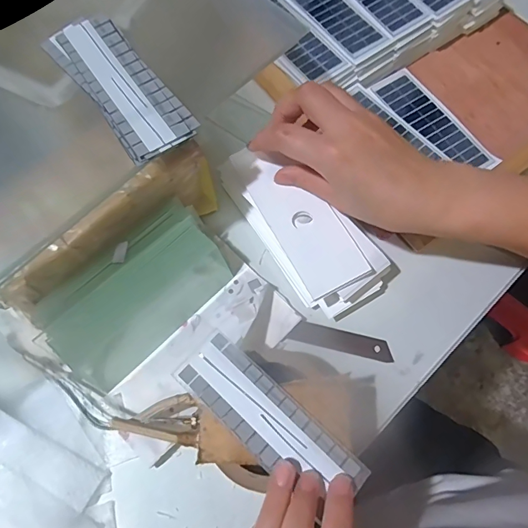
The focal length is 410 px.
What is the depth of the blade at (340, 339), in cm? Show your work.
Endpoints: (290, 330), (391, 355)
Real span ≈ 8.6 cm
Apparent span = √((391 − 290)² + (355 − 330)²) = 104 px
Depth = focal length × real span ÷ apparent span = 410 × 8.6 ÷ 104 = 33.9 cm
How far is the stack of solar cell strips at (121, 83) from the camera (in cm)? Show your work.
Endpoints: (71, 23), (171, 148)
Real span ≈ 11.1 cm
Apparent span = √((171 − 71)² + (148 − 23)²) = 160 px
Depth = focal length × real span ÷ apparent span = 410 × 11.1 ÷ 160 = 28.4 cm
